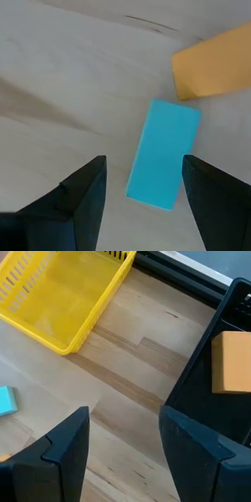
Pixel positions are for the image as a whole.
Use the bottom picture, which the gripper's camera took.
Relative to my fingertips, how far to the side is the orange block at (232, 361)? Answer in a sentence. The lateral offset of the orange block at (232, 361) from the gripper fingertips is 11.4 cm to the right.
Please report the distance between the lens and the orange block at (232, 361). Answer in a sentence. The camera sees the orange block at (232, 361) at a depth of 22.0 cm.
